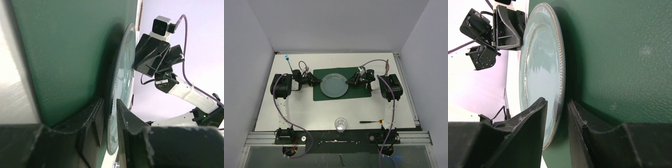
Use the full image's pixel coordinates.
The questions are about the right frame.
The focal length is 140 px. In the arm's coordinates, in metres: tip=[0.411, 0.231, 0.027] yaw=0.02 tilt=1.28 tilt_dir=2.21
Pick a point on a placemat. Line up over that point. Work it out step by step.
Placemat: pixel (616, 52)
Going straight down, the gripper lands at: (558, 101)
Error right in the picture ≈ 0.067 m
Error up in the picture ≈ 0.040 m
Picture right, in the arm's axes = (cos(yaw), sin(yaw)) = (cos(0.02), sin(0.02)) = (1.000, 0.020)
Picture up, in the arm's axes = (-sin(yaw), cos(yaw)) = (-0.020, 1.000)
Move = error right × picture right + error up × picture up = 0.067 × (1.000, 0.020) + 0.040 × (-0.020, 1.000) = (0.066, 0.041) m
Goal = tip + move = (0.411, 0.231) + (0.066, 0.041) = (0.477, 0.272) m
Length of the move = √(0.066² + 0.041²) = 0.078 m
Lined up before the move (within 0.02 m)? 0.078 ≥ 0.02, so no
